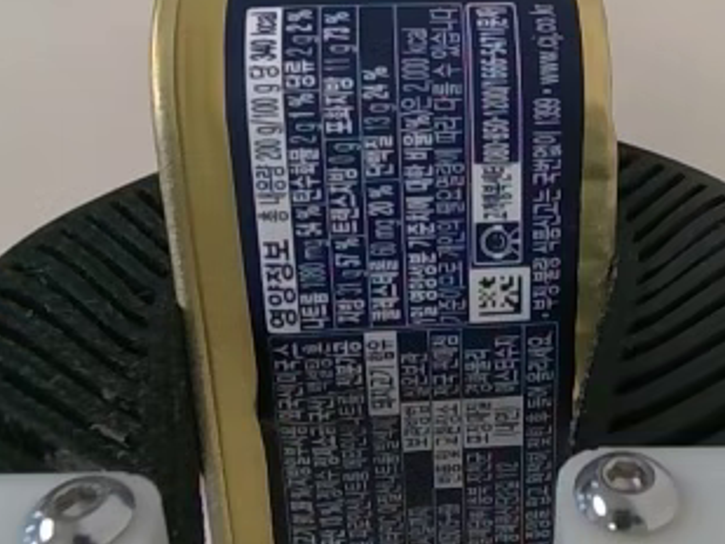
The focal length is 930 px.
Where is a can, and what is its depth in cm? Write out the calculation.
Location: (418, 294)
Edge pixels: (178, 294), (613, 259)
Size in pixels = √((613 − 178)² + (294 − 259)²) = 436 px
Actual size ≈ 4.5 cm
Distance from the camera = focal length × actual size ÷ size in pixels = 930 × 4.5 ÷ 436 = 9.6 cm
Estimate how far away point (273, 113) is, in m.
0.090
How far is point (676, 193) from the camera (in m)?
0.106
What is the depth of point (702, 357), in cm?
8.4
